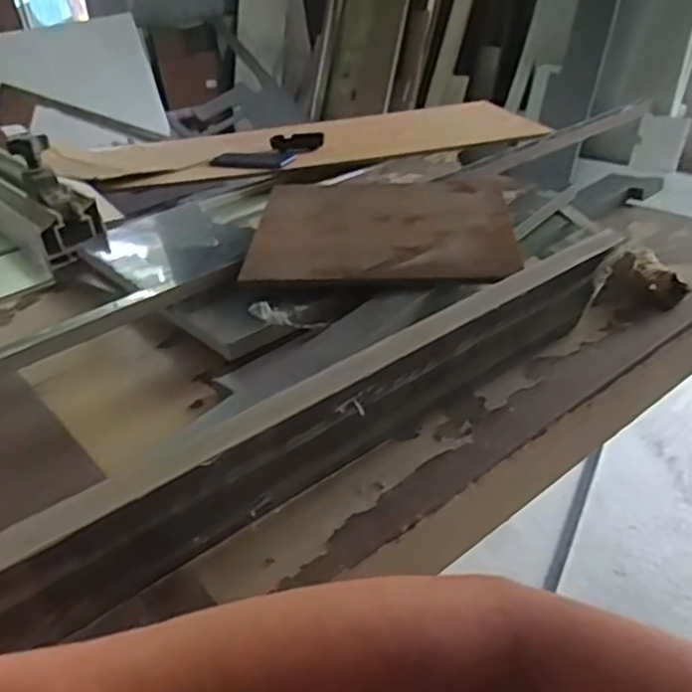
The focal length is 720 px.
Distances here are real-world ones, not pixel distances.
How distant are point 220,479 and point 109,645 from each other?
0.130 meters

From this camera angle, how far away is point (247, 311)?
0.677 metres

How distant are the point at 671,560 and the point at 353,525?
1.354 m

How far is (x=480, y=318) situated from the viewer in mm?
504

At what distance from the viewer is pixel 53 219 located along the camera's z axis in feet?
2.997

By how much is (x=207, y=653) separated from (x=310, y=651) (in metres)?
0.037

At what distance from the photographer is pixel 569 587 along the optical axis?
1.524 m

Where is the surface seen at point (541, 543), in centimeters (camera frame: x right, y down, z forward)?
(45.1, 45.6, 165.7)

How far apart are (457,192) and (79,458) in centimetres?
51.9

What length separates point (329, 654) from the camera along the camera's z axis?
0.264 m

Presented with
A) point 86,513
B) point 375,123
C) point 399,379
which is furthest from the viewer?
point 375,123

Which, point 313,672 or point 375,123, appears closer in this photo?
point 313,672

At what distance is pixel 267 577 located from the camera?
1.452 ft

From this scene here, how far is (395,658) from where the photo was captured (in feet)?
0.880

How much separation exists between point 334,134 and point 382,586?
148.4 cm

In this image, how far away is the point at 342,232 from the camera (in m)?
0.807

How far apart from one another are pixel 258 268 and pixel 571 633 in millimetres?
503

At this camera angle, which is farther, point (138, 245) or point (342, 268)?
point (138, 245)

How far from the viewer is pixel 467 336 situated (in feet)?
1.651

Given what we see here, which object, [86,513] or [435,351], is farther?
[435,351]

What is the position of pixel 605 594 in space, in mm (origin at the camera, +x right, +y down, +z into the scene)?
(545, 520, 1503)

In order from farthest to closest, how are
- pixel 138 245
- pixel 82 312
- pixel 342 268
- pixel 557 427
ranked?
pixel 138 245 > pixel 82 312 > pixel 342 268 > pixel 557 427

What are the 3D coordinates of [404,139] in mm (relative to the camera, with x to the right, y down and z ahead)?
(131, -465, 1618)
